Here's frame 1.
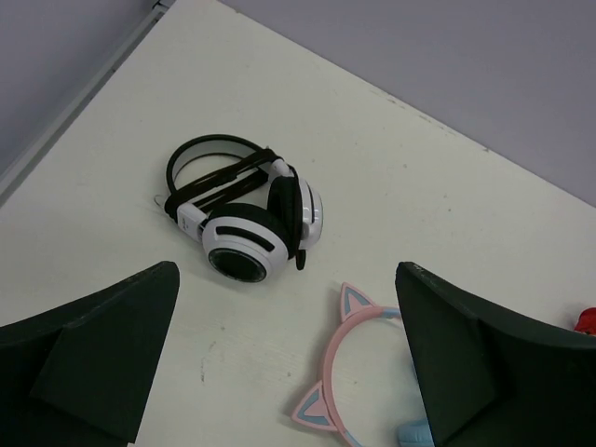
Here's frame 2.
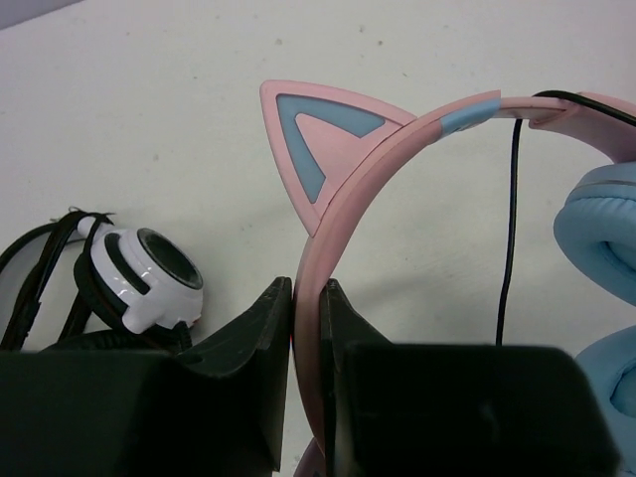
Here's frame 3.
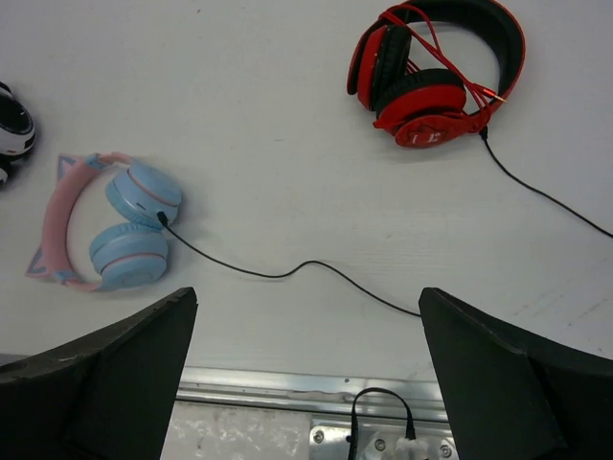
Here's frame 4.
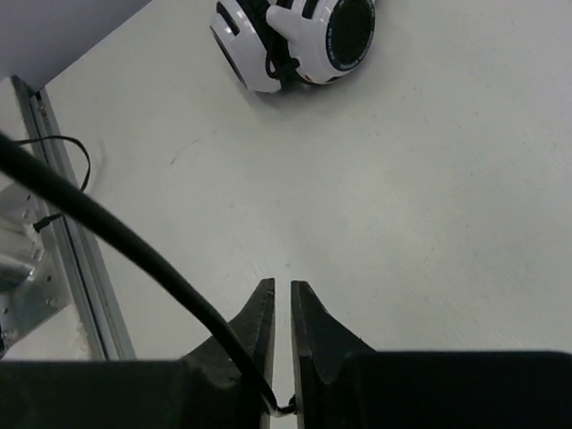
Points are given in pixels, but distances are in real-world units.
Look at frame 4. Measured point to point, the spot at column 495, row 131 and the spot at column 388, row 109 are 9.2 centimetres apart.
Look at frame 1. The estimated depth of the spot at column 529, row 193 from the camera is 71.7 centimetres.
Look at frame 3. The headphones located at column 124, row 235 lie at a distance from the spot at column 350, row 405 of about 29.7 centimetres.
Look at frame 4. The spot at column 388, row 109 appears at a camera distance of 38.4 centimetres.
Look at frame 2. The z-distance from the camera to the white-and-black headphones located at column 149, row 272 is 26.9 centimetres.
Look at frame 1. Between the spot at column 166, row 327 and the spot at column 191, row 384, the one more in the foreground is the spot at column 166, row 327.
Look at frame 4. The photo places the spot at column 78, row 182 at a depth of 49.0 centimetres.
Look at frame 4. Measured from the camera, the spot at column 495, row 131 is 34.2 centimetres away.
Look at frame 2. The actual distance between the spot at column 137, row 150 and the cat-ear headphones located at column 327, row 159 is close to 33.8 centimetres.
